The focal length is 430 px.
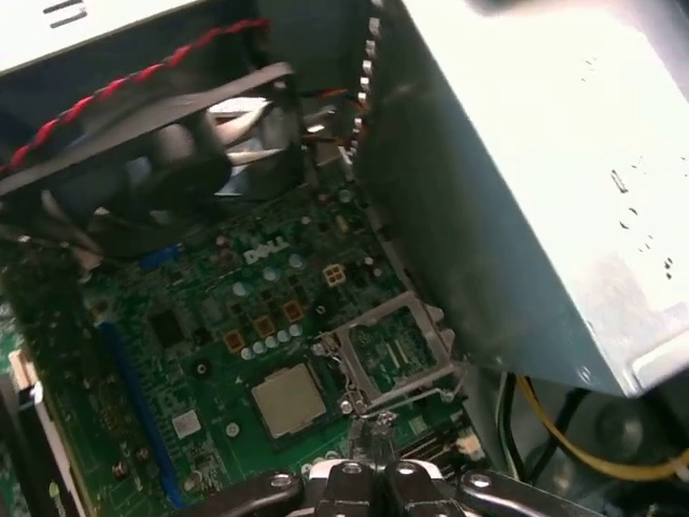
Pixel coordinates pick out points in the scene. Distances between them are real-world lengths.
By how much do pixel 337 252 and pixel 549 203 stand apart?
0.151 m

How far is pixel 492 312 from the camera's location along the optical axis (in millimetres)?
169

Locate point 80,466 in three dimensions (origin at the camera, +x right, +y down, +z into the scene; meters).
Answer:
(-0.103, 0.079, 0.165)

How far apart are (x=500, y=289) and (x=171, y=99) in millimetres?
122

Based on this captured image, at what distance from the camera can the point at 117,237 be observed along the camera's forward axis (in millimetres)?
179

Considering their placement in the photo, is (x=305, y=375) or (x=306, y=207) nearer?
(x=305, y=375)

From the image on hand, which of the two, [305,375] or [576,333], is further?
[305,375]

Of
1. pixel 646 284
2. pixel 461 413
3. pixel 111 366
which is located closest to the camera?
pixel 646 284

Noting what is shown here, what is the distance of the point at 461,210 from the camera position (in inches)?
6.05

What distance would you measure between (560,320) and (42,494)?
196 millimetres

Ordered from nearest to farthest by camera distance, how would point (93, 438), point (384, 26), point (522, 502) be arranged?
point (522, 502) < point (384, 26) < point (93, 438)

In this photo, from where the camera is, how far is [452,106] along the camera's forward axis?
0.126m

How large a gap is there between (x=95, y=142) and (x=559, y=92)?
13.0 centimetres

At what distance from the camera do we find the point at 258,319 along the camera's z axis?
0.240 meters

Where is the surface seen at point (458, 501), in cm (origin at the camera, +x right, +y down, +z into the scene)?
(2.7, 5.5, 9.8)

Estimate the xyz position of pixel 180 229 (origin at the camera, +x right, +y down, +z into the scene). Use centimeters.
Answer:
(-7.6, -1.6, 19.8)

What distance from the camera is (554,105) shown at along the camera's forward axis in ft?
0.400

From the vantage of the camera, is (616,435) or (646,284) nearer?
(646,284)

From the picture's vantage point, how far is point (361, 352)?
247mm

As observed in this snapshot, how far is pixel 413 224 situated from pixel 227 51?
123mm

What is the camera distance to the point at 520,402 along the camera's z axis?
257 millimetres

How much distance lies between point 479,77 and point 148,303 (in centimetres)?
20.9

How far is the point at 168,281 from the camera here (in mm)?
248
